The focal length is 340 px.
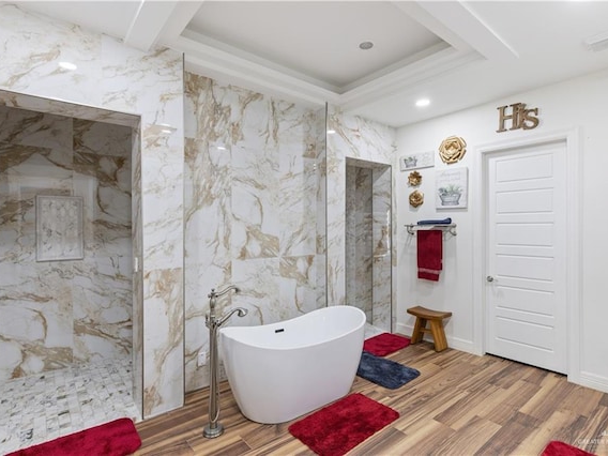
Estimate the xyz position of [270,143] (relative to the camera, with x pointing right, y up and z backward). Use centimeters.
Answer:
(-34, 85, -339)

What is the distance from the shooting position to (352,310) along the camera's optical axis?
10.6ft

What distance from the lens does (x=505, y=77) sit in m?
2.93

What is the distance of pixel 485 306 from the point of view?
3620 mm

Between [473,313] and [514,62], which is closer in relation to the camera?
[514,62]

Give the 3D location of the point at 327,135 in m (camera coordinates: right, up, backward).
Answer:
(0.25, 1.00, -3.63)

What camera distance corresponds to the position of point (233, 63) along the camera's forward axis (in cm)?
277

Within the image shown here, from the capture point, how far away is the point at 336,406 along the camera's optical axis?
8.47 ft

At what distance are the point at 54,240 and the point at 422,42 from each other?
3.77 meters

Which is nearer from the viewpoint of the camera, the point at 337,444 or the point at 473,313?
the point at 337,444

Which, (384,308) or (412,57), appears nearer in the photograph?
(412,57)

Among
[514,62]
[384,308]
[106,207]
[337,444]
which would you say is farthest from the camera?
[384,308]

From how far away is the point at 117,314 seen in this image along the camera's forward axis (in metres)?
3.46

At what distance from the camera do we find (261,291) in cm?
332

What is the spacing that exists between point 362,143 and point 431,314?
2.10 meters

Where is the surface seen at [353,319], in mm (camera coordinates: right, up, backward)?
(465, -860, -3162)

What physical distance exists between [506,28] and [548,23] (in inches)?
9.3

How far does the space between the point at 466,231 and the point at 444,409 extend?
1.90 m

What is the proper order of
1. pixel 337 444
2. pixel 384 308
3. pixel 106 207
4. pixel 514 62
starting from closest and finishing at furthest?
pixel 337 444 < pixel 514 62 < pixel 106 207 < pixel 384 308

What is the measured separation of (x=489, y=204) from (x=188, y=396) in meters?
3.45

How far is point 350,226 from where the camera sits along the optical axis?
482 cm

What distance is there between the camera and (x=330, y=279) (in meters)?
3.69

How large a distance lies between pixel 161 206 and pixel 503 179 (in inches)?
129
